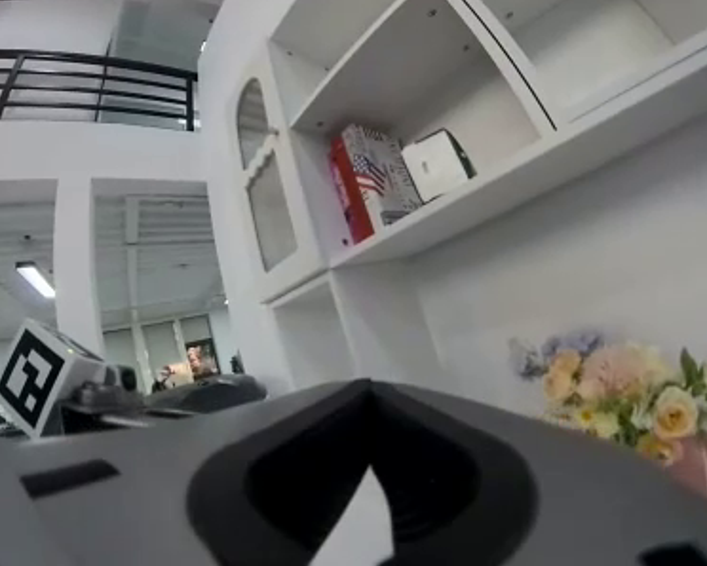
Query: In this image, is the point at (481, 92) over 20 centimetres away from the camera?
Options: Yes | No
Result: Yes
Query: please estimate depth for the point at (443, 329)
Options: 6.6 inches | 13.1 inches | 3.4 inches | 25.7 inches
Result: 25.7 inches
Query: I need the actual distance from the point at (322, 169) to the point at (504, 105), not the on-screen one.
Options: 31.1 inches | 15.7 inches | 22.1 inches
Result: 15.7 inches
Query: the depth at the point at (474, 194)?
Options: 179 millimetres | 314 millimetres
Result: 314 millimetres
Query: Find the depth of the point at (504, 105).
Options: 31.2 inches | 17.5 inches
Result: 17.5 inches
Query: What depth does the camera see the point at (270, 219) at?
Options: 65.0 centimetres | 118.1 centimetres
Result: 65.0 centimetres
